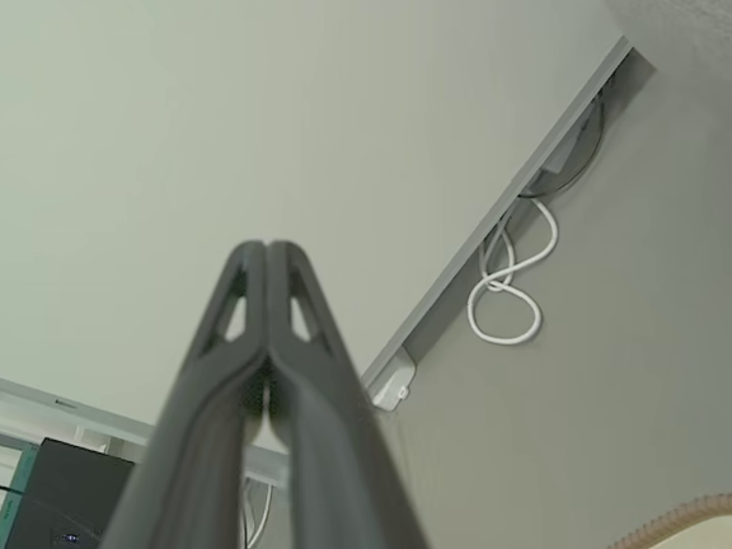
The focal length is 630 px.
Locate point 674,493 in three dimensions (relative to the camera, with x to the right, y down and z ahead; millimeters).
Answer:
(272, 195, 609)

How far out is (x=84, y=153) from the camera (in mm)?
729

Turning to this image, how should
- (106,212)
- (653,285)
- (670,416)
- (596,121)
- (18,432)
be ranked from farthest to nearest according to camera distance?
(18,432) > (596,121) > (106,212) > (653,285) > (670,416)

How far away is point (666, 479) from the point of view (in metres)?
0.62

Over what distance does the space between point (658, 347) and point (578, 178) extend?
0.28 metres

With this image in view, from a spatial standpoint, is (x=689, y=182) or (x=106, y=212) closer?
(x=689, y=182)

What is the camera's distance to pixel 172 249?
83.4 centimetres

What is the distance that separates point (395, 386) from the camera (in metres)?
1.06

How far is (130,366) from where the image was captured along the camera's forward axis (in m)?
0.95

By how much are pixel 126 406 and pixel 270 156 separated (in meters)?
0.52

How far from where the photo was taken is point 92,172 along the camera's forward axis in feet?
2.45

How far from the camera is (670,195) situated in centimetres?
72.4

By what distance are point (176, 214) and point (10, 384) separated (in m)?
0.43

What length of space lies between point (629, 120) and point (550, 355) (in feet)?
1.01

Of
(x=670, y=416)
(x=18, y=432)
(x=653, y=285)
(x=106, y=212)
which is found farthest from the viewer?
(x=18, y=432)

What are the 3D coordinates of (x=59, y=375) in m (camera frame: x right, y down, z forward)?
(-0.490, 0.164, 0.947)

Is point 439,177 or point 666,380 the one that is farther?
point 439,177

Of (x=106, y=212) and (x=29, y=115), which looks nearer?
(x=29, y=115)

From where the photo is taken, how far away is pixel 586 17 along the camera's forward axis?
729 mm

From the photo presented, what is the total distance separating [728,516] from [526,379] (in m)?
0.42

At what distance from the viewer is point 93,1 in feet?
2.05

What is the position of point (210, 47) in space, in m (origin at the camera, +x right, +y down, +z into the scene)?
(-0.177, -0.260, 0.678)

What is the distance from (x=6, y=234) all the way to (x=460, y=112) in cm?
61.7
